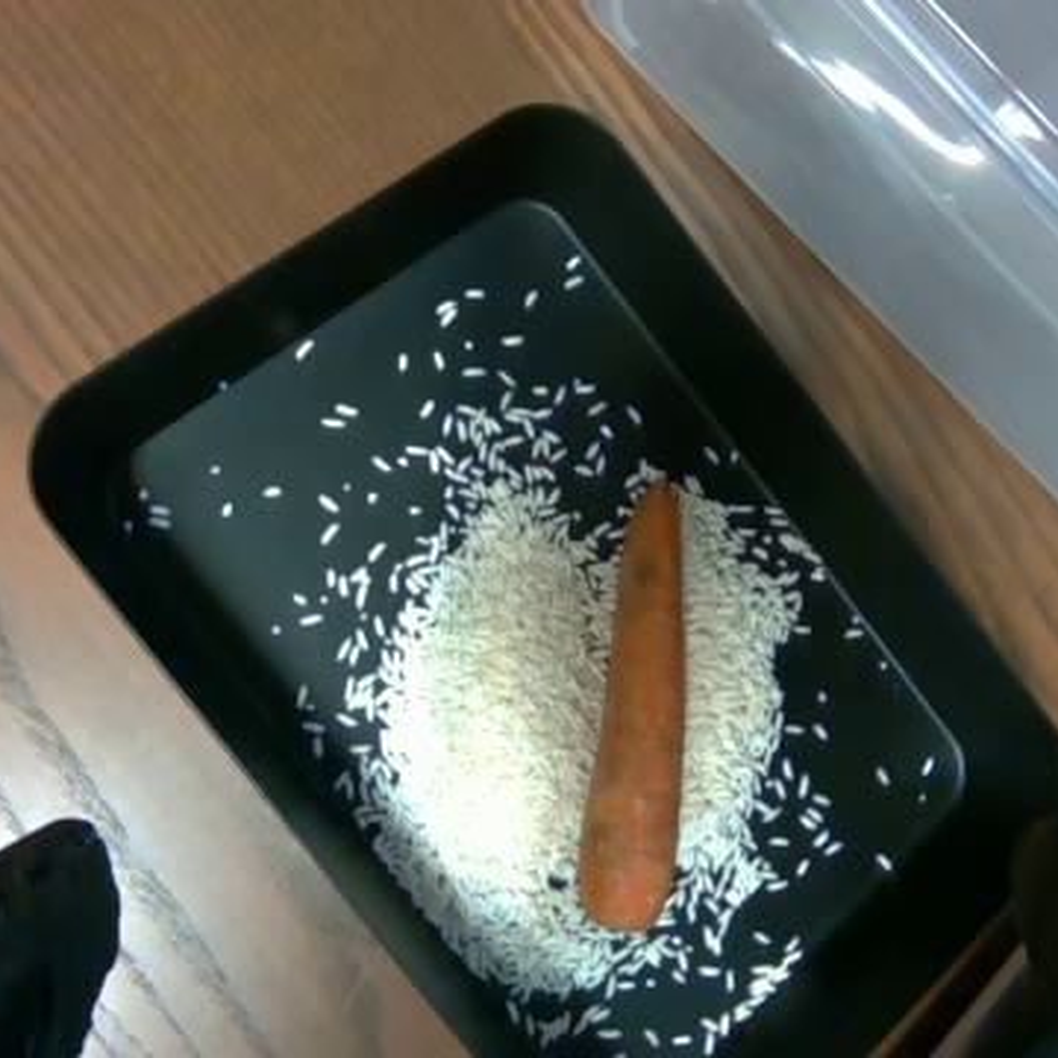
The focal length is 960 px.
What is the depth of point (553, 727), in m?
0.29
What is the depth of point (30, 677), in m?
0.26
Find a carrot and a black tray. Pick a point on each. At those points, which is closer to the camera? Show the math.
Carrot: pixel (627, 847), depth ≈ 26.2 cm
Black tray: pixel (530, 210), depth ≈ 30.6 cm
Comparison: 26.2 < 30.6
Answer: carrot
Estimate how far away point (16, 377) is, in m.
0.27
